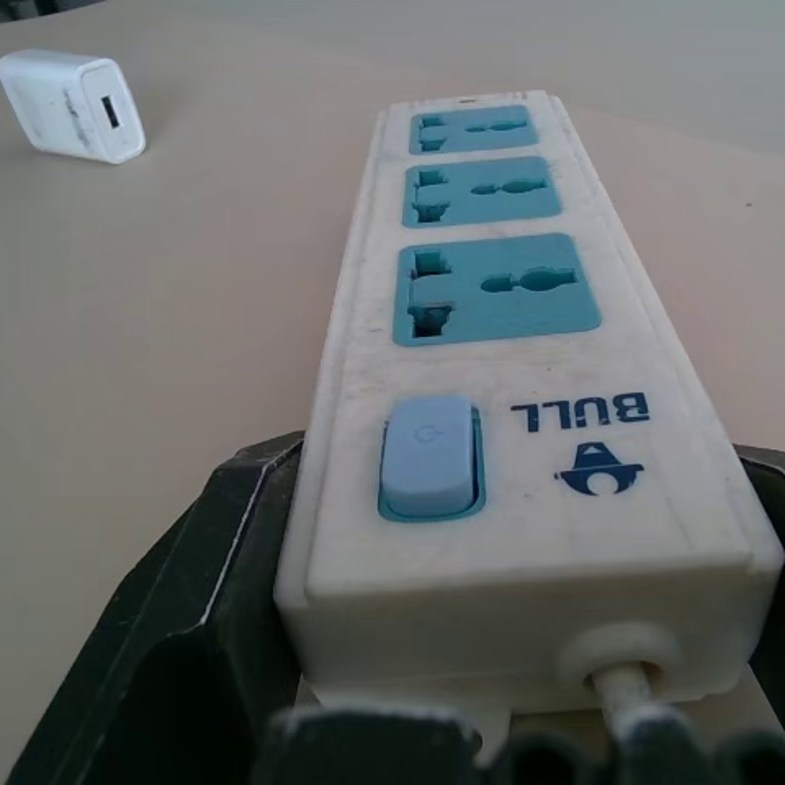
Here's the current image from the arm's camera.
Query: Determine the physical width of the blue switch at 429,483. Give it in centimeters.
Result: Somewhere near 1.0 centimeters.
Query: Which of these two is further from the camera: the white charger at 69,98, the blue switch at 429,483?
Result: It would be the white charger.
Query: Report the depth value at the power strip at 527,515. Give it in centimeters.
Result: About 7.0 centimeters from the camera.
